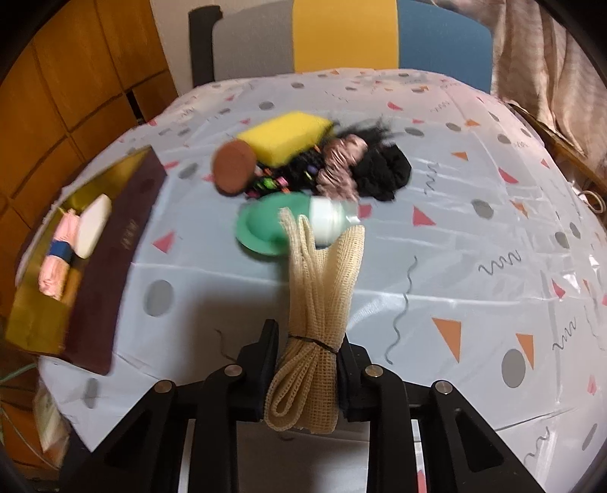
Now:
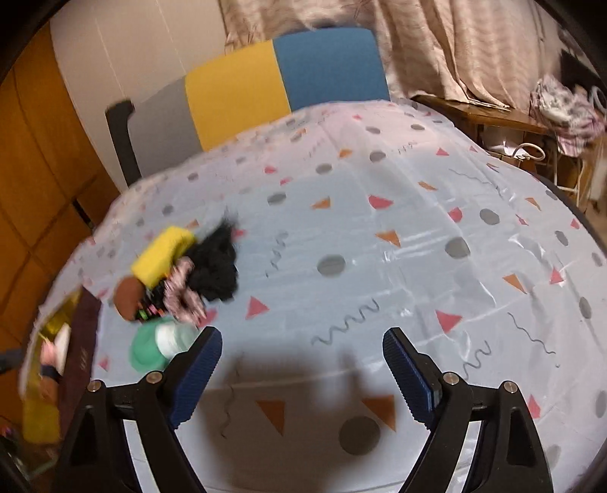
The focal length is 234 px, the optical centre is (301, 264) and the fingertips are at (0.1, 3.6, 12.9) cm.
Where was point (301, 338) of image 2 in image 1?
[469, 261]
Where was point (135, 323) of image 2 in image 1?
[233, 199]
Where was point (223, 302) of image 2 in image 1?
[380, 202]
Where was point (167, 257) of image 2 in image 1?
[313, 131]
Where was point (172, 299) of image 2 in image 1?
[340, 171]
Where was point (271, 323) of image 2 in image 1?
[440, 238]
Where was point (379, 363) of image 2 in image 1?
[525, 304]
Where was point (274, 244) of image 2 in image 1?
[425, 169]
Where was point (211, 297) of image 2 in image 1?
[369, 190]
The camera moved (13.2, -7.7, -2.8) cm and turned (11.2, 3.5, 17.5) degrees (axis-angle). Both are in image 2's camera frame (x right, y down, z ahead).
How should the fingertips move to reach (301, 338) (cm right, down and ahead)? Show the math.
Same point in image 1: (469, 261)
Lens distortion: too large to triangulate
Depth ≈ 20.1 cm
Right of the camera ≈ 0.0 cm
Down from the camera ≈ 6.6 cm
From the fingertips = (right, down, depth) - fingertips = (0.0, 6.6, 20.1) - (0.1, 3.6, 12.9) = (-0.1, 3.0, 7.2) cm
Between the fingers? no
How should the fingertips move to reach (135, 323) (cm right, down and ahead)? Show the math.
Same point in image 1: (233, 199)
Lens distortion: too large to triangulate
Depth ≈ 24.9 cm
Right of the camera ≈ -22.4 cm
Down from the camera ≈ 7.9 cm
From the fingertips = (right, down, depth) - fingertips = (-22.4, 7.9, 24.9) - (0.1, 3.6, 12.9) = (-22.5, 4.3, 12.0) cm
Between the fingers? no
